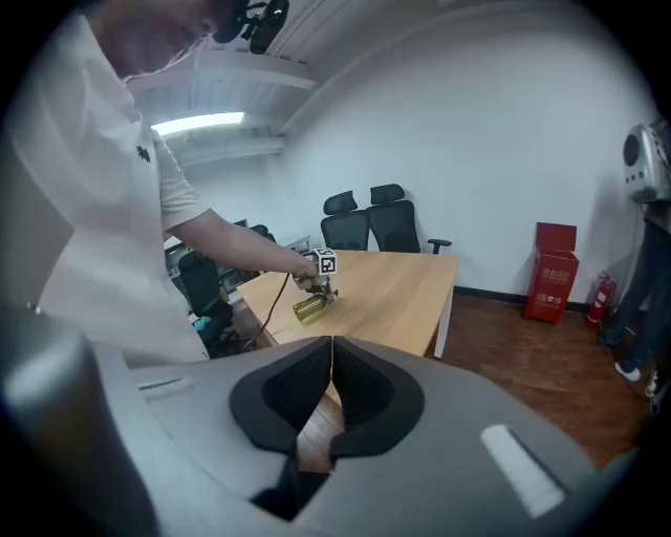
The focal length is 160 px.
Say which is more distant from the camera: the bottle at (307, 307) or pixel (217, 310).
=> pixel (217, 310)
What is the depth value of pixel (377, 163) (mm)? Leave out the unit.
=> 1136
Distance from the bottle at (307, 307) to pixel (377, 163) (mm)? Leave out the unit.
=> 1252
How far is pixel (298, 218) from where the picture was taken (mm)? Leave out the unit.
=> 2136
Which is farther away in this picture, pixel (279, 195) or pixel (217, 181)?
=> pixel (279, 195)
